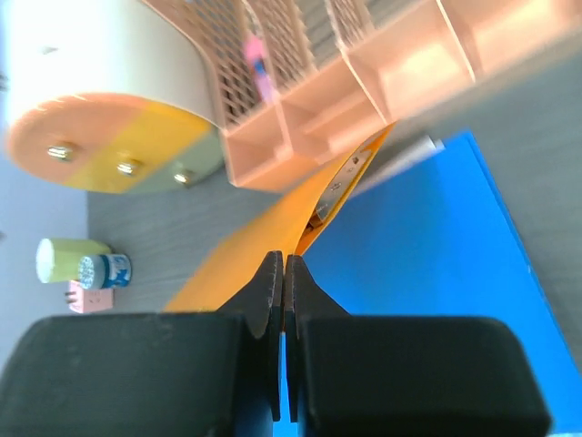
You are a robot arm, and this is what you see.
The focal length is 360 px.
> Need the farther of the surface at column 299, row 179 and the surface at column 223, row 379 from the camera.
the surface at column 299, row 179
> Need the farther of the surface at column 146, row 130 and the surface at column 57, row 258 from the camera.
the surface at column 57, row 258
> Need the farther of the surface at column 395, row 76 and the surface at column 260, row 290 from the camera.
the surface at column 395, row 76
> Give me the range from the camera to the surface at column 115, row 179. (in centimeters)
around 47.1 centimetres
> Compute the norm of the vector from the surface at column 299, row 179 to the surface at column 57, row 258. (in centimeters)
around 49.9 centimetres
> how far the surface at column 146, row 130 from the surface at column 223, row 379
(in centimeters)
around 38.9 centimetres
